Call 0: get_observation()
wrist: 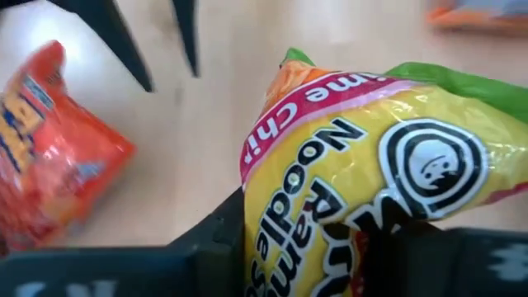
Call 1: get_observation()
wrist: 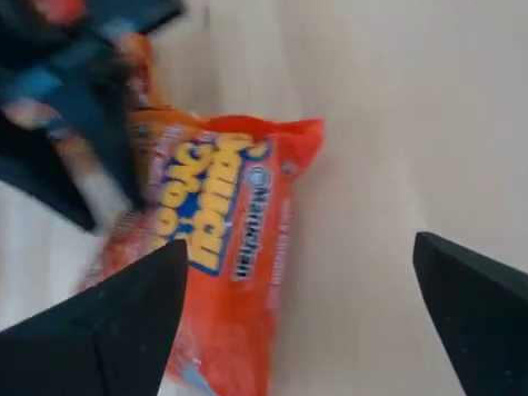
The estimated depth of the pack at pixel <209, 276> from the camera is 151mm.
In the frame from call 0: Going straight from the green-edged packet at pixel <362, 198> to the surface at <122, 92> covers 242mm.
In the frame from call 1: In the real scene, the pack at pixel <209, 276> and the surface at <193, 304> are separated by 13mm, point to point.
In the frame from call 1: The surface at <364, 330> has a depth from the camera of 159mm.
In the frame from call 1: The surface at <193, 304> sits 151mm from the camera.
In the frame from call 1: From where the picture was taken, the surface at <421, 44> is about 185mm away.
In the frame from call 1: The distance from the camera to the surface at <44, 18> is 145mm.
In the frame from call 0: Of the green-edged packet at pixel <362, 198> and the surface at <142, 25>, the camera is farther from the surface at <142, 25>.
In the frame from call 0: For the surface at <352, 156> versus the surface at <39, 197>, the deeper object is the surface at <39, 197>.
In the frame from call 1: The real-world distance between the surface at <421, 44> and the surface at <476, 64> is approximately 28mm.
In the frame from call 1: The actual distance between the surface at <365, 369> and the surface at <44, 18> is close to 200mm.
